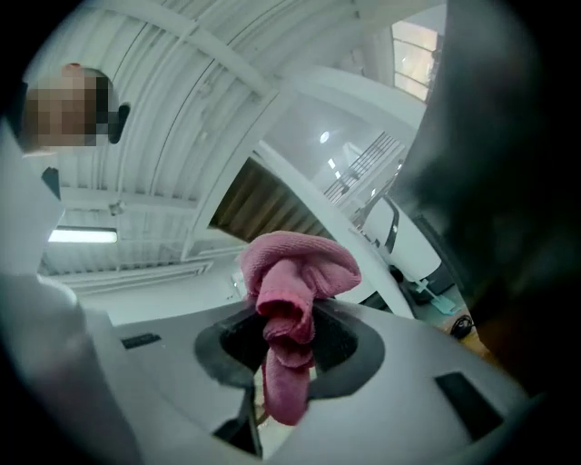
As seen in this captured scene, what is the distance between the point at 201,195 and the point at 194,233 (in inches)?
28.40

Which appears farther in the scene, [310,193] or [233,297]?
[233,297]

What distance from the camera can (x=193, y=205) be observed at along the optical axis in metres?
1.593

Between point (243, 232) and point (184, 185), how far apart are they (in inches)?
48.74

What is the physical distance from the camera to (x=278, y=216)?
7.966 feet

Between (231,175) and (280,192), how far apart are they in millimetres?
813

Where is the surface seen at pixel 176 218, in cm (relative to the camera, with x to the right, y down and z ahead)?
(-169.6, -16.5, 173.3)

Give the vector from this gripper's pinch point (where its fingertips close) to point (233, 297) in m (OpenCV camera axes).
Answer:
(-1.255, 1.518, 2.735)

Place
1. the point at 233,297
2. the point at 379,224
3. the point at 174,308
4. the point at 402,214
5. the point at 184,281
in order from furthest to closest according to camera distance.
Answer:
the point at 233,297 > the point at 184,281 > the point at 174,308 > the point at 379,224 > the point at 402,214

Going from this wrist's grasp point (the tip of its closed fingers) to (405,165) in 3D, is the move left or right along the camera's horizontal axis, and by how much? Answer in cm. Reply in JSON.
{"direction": "right", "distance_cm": 91.6}

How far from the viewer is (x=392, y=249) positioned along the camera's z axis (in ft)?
3.345

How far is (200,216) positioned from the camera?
5.754 ft

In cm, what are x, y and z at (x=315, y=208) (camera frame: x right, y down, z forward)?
(20.3, -15.8, 101.6)

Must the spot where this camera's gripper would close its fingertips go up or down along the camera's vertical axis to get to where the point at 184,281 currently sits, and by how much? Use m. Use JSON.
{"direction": "down", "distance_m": 1.032}

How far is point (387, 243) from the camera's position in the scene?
105.3 centimetres

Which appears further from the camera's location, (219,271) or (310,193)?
(219,271)

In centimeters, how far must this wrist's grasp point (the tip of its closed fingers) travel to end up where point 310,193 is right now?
100.5

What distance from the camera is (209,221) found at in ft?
6.366

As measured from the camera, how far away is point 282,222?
99.55 inches

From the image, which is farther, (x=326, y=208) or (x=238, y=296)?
(x=238, y=296)

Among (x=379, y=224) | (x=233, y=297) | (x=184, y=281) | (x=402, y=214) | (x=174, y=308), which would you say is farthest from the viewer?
(x=233, y=297)

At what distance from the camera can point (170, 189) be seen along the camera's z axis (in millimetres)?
1397

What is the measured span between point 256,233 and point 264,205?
0.587m

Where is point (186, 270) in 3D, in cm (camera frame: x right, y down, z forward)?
(-194.2, 77.9, 219.9)

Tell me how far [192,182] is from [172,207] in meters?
0.432

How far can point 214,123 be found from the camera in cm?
118.8

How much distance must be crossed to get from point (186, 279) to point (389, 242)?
11.237 ft
